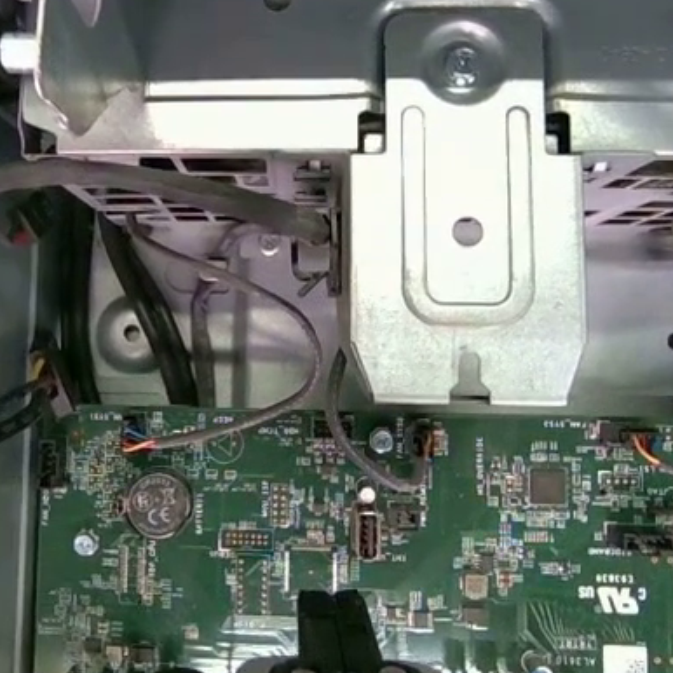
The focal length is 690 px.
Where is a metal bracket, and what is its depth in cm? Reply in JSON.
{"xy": [464, 211], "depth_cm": 13.9}
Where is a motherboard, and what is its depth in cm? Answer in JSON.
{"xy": [581, 572], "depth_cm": 21.6}
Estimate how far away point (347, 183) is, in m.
0.143
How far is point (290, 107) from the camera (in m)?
0.142
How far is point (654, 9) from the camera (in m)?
0.140
